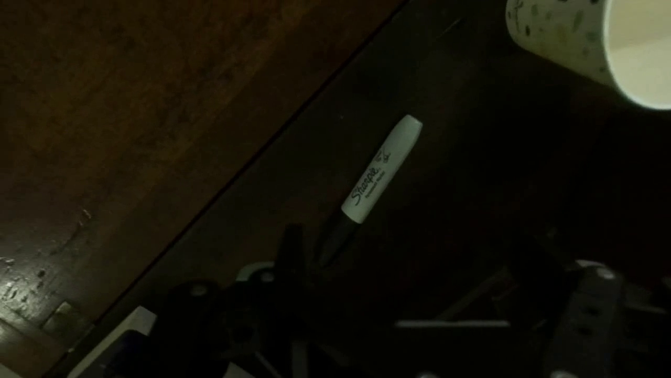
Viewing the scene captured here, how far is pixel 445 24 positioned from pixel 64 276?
0.358 metres

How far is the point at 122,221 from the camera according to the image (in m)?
0.304

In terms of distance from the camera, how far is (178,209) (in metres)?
0.301

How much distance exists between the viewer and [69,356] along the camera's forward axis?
359 mm

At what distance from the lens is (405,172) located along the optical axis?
0.299 m

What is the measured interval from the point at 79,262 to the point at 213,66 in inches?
7.89

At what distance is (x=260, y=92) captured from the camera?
0.878 ft

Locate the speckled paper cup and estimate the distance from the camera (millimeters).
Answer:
[571, 37], 190 millimeters

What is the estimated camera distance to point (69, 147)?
0.278 meters

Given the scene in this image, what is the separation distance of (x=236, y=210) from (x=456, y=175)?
6.94 inches

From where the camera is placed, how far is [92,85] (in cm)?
26.1

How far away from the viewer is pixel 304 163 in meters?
0.291

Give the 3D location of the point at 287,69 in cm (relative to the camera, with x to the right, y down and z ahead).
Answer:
(-3.5, -8.4, 26.2)

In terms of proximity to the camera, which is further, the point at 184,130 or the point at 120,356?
the point at 120,356

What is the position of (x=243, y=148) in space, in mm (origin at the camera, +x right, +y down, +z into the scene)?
(-70, -32, 283)

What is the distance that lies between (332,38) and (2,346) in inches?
15.70

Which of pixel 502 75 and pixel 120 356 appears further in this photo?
pixel 120 356

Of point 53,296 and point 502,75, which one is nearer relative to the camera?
point 502,75
